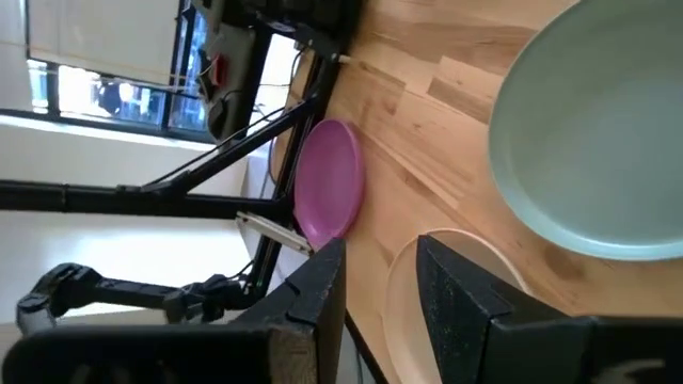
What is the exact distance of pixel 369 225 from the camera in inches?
18.77

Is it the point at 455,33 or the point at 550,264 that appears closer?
the point at 550,264

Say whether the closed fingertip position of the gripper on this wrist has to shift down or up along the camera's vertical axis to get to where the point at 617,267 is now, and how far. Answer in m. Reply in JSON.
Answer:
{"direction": "down", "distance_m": 0.033}

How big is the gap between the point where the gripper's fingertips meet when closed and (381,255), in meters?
0.35

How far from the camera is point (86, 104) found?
292.2 cm

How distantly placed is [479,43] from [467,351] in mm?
349

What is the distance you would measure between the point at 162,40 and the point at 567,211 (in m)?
3.26

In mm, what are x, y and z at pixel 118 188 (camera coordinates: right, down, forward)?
(-365, -7, 546)

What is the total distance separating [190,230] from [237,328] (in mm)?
3721

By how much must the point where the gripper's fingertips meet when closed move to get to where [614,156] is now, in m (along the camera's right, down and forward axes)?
(0.177, -0.044, 0.132)

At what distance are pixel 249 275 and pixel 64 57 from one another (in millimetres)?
2936

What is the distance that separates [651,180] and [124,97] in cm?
358.7

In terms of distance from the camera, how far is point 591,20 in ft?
0.83

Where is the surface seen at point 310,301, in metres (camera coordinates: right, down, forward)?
(-0.007, 0.020, 0.065)

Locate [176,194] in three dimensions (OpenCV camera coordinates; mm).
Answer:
(-288, 3, 578)

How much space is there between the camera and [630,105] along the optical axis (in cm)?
23.6

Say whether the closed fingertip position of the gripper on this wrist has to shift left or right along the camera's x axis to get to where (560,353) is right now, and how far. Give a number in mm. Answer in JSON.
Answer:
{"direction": "right", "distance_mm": 17}

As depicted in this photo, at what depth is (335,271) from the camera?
7.9 centimetres

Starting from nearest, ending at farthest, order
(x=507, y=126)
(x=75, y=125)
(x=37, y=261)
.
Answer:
1. (x=507, y=126)
2. (x=37, y=261)
3. (x=75, y=125)

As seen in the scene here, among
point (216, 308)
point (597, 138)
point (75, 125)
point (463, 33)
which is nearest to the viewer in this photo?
point (597, 138)

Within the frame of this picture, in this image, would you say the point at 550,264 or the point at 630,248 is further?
the point at 550,264

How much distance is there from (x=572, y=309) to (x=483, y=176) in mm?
133

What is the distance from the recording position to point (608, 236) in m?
0.24

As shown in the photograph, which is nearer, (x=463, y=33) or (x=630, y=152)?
(x=630, y=152)

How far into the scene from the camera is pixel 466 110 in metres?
0.35

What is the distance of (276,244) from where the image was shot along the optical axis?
734 millimetres

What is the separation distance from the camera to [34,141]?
109.22 inches
